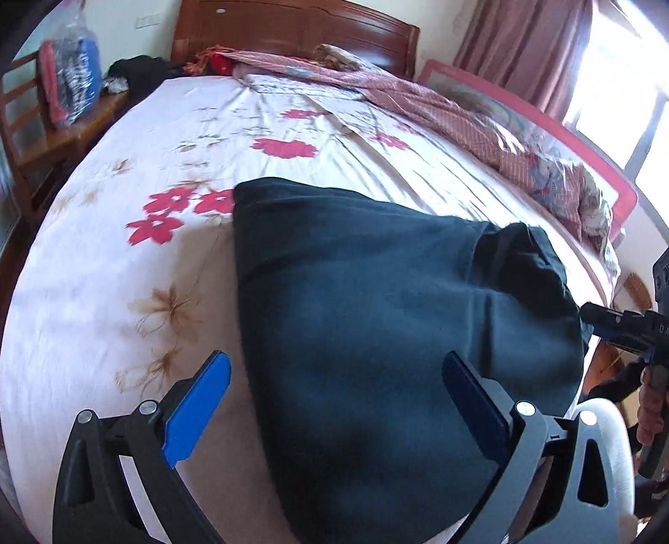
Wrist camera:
Of point 439,271 and point 233,151, the lower depth value goes to point 439,271.
Of point 487,323 and point 257,139, the lower depth value goes to point 487,323.
Of point 295,163 and point 378,380, the lower depth value goes to point 378,380.
Straight-line distance, point 233,151 to point 439,271: 0.32m.
